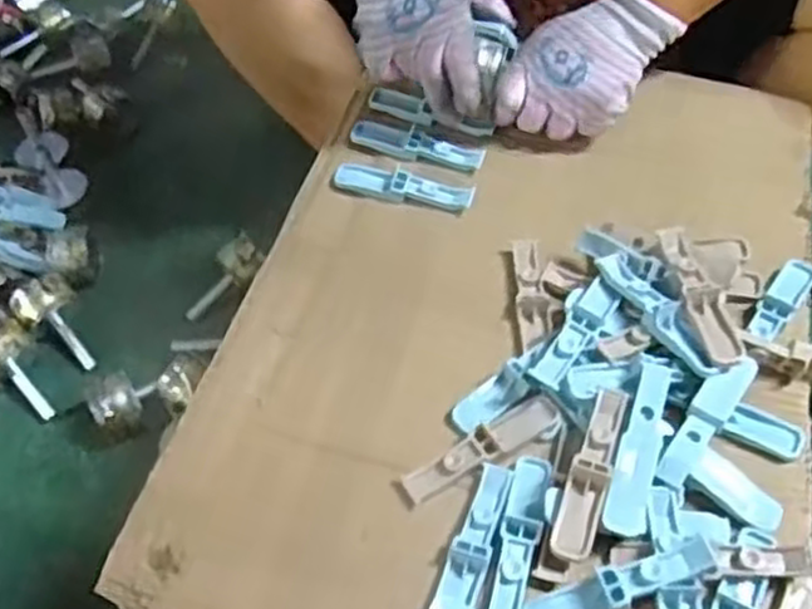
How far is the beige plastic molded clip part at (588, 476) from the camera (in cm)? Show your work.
Endpoints: (613, 388), (567, 564)
True span ≈ 9.7 cm
Span in the image = √((613 − 567)² + (564 − 388)²) = 182 px
Focal length ≈ 890 px
Depth = focal length × true span / span in the image = 890 × 9.7 / 182 = 47.4 cm
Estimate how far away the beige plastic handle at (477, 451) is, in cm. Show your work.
Endpoints: (400, 488), (558, 409)
True span ≈ 10.1 cm
Span in the image = √((558 − 400)² + (488 − 409)²) = 177 px
Depth = focal length × true span / span in the image = 890 × 10.1 / 177 = 50.8 cm
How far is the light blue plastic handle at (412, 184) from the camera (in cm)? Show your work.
Endpoints: (334, 173), (473, 199)
True span ≈ 10.2 cm
Span in the image = √((473 − 334)² + (199 − 173)²) = 141 px
Depth = focal length × true span / span in the image = 890 × 10.2 / 141 = 64.4 cm
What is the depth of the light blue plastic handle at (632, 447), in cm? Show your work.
Endpoints: (654, 358), (620, 538)
True span ≈ 10.0 cm
Span in the image = √((654 − 620)² + (538 − 358)²) = 183 px
Depth = focal length × true span / span in the image = 890 × 10.0 / 183 = 48.6 cm
